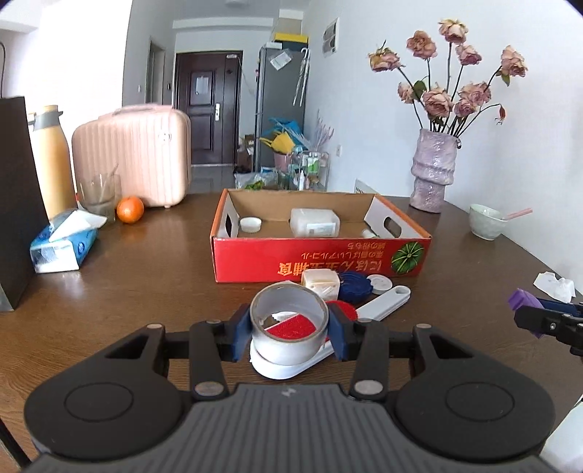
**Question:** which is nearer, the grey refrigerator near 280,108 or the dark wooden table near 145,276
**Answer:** Pretty sure it's the dark wooden table.

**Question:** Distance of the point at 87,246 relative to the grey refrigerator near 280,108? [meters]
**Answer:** Close to 2.911 m.

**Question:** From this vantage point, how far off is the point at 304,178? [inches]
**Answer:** Approximately 86.2 in.

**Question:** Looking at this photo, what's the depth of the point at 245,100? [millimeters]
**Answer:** Looks like 4151 mm.

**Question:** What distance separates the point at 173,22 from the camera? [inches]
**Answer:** Estimated at 117.5 in.

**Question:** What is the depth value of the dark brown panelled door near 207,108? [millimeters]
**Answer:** Somewhere near 4119 mm.

